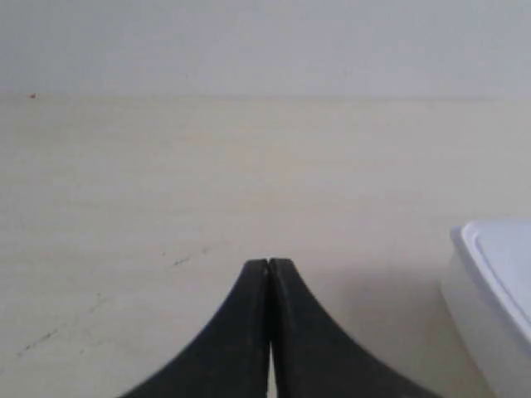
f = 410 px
Taken left-right from the claw, the container at <498, 298> is located 15 cm right.
Relative to the camera, the container at <498, 298> sits at a depth of 27 cm.
